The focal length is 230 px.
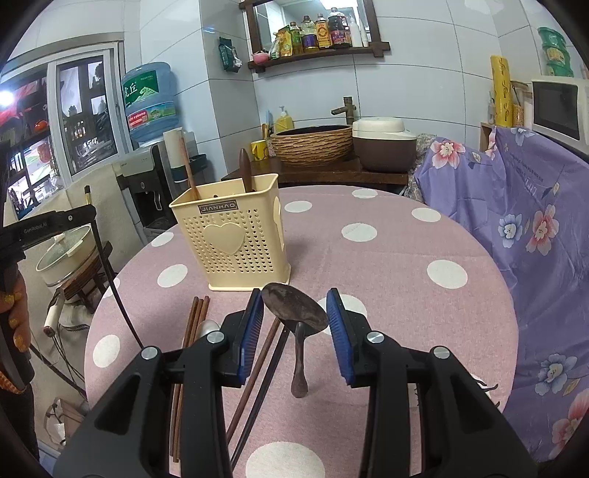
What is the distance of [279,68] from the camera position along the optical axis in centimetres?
100.8

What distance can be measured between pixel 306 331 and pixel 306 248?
297mm

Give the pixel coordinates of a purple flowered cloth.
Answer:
(534,221)

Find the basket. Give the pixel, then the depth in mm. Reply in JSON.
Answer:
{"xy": [236, 239], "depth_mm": 282}

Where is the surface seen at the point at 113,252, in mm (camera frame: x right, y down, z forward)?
(-930, 78, 884)

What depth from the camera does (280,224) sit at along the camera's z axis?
307 millimetres

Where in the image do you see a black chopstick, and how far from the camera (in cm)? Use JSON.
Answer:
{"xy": [270, 371], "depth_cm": 21.4}

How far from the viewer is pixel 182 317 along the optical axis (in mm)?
297

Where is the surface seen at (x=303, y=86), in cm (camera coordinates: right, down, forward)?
(4.5, -82.2, 103.6)

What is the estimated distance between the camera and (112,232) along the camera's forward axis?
0.874m

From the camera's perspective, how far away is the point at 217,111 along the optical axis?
0.891m

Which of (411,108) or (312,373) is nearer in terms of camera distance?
(312,373)

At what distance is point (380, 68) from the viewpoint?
847 millimetres

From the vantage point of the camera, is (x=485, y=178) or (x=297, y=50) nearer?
(x=485, y=178)

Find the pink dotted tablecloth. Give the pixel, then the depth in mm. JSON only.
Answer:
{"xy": [405, 239], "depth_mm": 385}

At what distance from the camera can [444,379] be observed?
0.163 feet

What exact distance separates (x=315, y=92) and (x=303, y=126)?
215mm

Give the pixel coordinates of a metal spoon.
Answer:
(206, 327)

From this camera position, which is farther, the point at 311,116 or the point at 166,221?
the point at 311,116

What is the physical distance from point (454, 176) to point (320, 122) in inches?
31.04

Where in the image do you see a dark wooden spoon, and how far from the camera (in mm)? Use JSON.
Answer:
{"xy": [296, 320], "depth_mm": 112}

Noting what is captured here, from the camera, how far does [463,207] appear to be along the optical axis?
59.5cm

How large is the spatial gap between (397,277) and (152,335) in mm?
380
